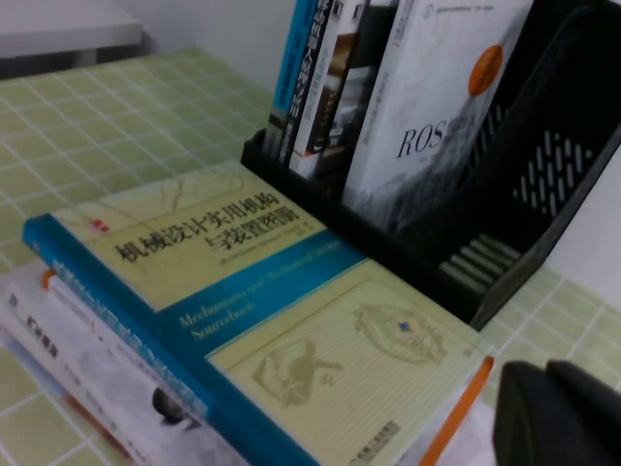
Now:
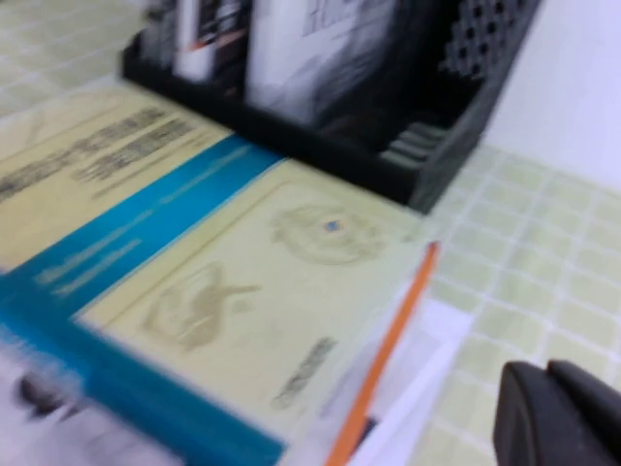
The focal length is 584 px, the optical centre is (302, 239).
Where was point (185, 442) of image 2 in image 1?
out of view
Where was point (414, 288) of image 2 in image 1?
[465, 394]
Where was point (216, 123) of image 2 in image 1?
[314, 218]
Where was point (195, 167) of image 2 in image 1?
[298, 252]
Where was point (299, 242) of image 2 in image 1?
[376, 334]
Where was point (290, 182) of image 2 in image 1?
[373, 279]
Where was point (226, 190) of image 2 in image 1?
[322, 277]
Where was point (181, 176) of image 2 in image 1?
[287, 258]
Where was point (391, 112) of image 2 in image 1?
[459, 226]
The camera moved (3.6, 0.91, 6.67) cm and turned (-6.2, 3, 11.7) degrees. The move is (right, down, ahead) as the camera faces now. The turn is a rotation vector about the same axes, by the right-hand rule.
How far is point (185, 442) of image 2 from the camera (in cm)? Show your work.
In image 1: out of view, so can't triangulate
Depth by eye ≈ 21.8 cm
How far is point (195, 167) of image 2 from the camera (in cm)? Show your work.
In image 1: (298, 252)
Lens distortion: small
With the camera's turn undone = (298, 252) rotated by (6.2, -3, -11.7) degrees = (264, 193)
Parallax in x = 264 - 195 = 69 px
Pixels from centre = 264 - 302 = -38 px
Depth = (focal length * move right - pixels from centre * move ahead) / parallax = (584 * 3.6 - (-38) * 6.67) / 69 = (2102.4 - (-253.46)) / 69 = 2355.86 / 69 = 34.1 cm
